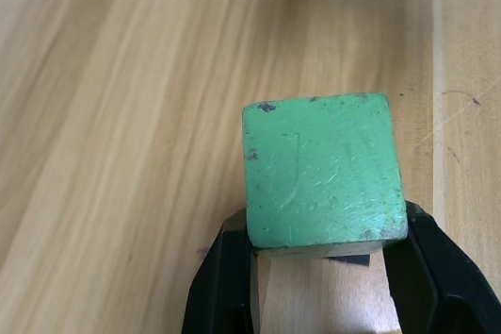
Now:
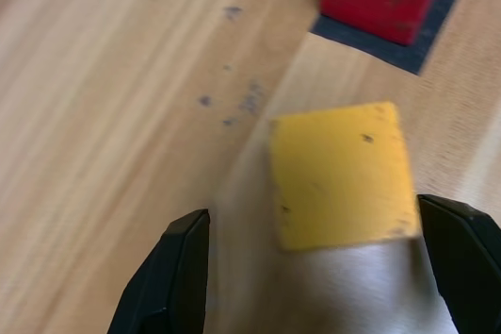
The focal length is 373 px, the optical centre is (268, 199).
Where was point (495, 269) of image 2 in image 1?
on the gripper
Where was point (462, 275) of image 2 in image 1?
on the gripper
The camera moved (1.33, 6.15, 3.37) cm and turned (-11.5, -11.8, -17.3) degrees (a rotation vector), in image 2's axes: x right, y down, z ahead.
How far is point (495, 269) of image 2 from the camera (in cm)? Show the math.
Same point in image 1: it moves with the camera, so can't triangulate
Depth ≈ 7.9 cm
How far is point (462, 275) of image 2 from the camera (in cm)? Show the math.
Same point in image 1: it moves with the camera, so can't triangulate
Depth ≈ 9.4 cm
